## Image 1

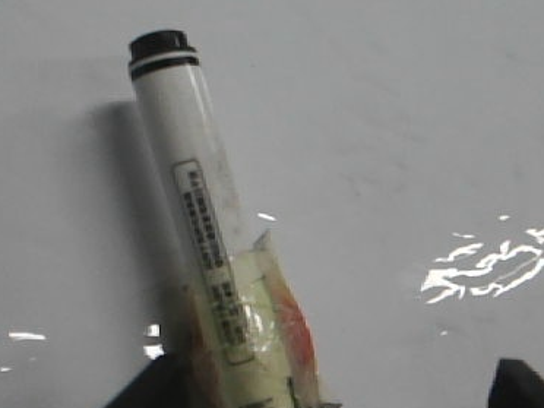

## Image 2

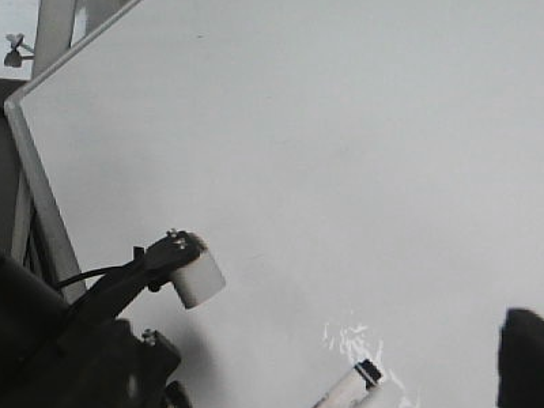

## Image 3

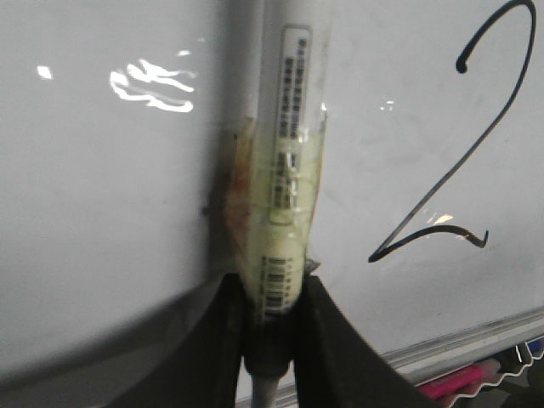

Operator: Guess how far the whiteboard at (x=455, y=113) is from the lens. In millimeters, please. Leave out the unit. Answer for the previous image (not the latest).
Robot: 455
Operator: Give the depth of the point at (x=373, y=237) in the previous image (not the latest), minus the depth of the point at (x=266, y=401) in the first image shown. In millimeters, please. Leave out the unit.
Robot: 283
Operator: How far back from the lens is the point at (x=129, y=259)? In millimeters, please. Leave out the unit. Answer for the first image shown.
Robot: 173
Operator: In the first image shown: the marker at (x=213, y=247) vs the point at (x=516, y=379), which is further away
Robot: marker at (x=213, y=247)
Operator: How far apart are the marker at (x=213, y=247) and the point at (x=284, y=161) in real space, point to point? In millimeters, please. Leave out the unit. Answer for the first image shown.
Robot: 46
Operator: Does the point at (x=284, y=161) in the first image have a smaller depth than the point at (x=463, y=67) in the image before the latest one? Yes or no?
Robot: yes
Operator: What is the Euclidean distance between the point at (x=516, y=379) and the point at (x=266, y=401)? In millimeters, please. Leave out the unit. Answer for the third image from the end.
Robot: 65
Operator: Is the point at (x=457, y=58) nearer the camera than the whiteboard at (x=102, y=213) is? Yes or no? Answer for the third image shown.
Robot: no
